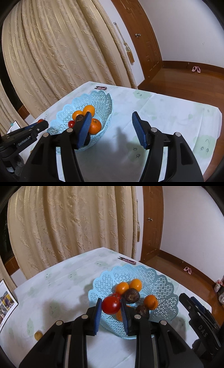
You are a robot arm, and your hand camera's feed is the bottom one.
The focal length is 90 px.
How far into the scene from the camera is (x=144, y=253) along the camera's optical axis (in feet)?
5.233

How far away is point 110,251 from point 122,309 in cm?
43.0

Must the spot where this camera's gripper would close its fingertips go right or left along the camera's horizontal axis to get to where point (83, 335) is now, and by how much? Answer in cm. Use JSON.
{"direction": "left", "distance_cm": 2.1}

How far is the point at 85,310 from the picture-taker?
0.213 meters

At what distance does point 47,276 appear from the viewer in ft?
1.095

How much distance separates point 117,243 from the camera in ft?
2.701

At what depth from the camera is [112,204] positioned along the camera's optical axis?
0.554 meters

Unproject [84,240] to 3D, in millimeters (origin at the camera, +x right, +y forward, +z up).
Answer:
(-232, 687, 335)

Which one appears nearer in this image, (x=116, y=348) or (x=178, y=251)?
(x=116, y=348)

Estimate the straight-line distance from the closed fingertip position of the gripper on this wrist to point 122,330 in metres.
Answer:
0.068

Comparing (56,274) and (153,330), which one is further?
(56,274)

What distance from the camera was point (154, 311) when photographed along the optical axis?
187mm

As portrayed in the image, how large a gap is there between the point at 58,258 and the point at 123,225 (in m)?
0.680

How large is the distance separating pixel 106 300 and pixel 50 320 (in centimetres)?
20.7

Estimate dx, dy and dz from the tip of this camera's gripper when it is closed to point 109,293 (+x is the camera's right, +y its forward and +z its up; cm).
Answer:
(-0.4, 10.7, -0.8)

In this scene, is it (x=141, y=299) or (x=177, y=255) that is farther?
(x=177, y=255)

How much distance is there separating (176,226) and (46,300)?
2.535 meters

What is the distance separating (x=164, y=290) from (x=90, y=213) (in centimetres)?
76.0

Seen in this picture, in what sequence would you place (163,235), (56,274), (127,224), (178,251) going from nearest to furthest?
1. (56,274)
2. (127,224)
3. (178,251)
4. (163,235)

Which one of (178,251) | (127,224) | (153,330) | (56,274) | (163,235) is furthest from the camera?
(163,235)

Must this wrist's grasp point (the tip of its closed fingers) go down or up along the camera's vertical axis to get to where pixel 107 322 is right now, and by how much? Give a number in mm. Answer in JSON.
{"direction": "down", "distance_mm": 52}

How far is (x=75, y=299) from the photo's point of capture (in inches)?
9.50

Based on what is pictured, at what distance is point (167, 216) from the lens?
139.2 cm

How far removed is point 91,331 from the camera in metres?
0.062

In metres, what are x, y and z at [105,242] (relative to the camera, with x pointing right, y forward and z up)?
(-0.048, 0.773, 0.340)

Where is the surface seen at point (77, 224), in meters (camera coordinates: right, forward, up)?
(-0.229, 0.478, 0.369)

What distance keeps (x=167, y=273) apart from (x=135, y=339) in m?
1.832
